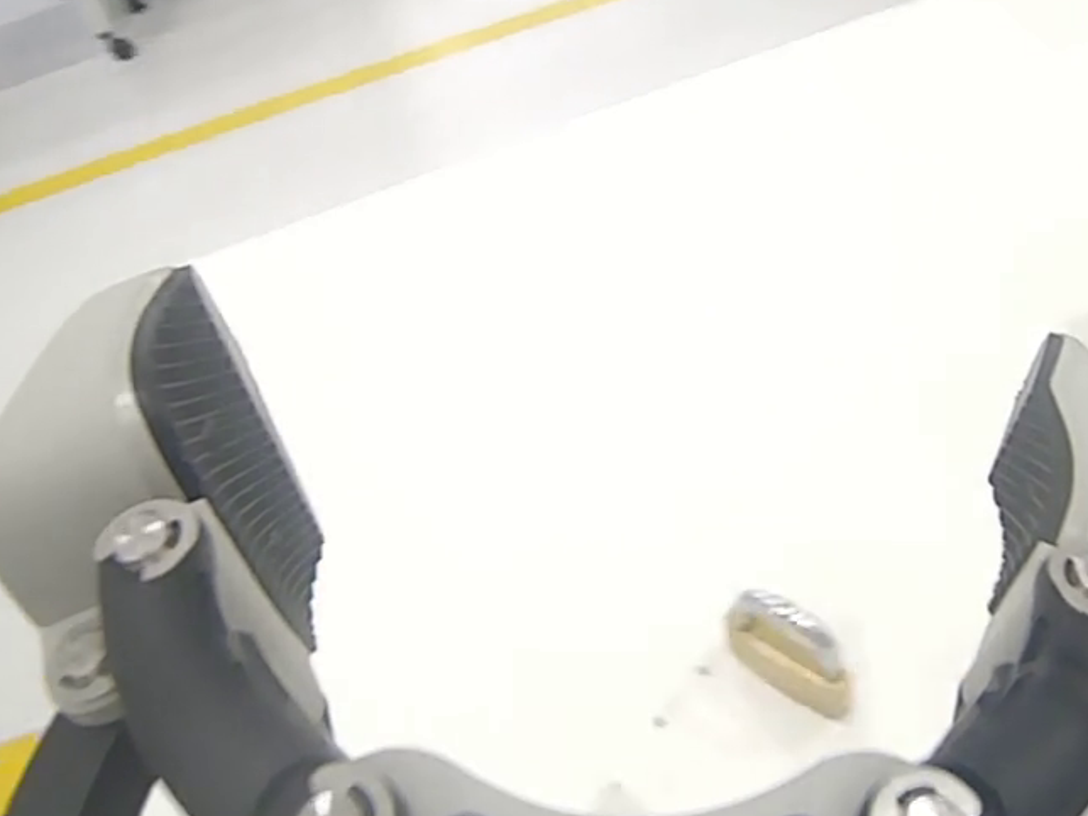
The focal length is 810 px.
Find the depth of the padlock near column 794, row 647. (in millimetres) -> Approx. 261 millimetres.
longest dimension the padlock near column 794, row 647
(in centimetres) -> Approx. 5.1 centimetres.
